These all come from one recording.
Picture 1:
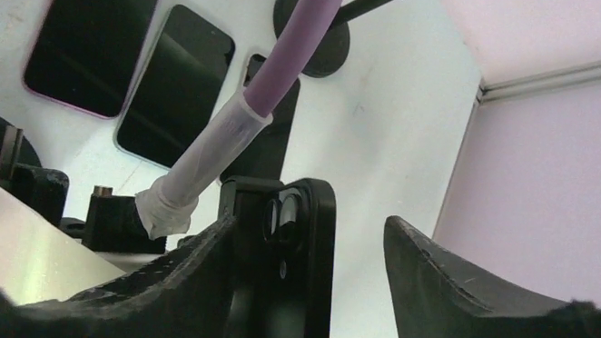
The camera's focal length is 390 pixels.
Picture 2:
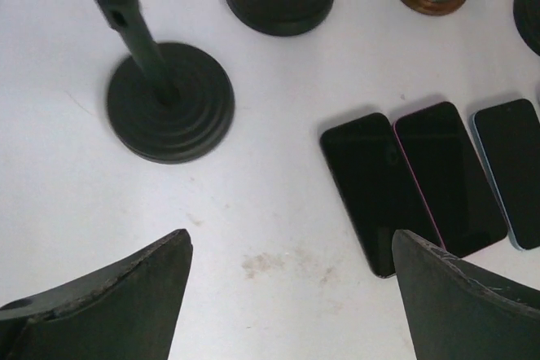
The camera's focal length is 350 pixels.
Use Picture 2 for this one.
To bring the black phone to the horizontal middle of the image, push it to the left.
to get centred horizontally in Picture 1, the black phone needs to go right.
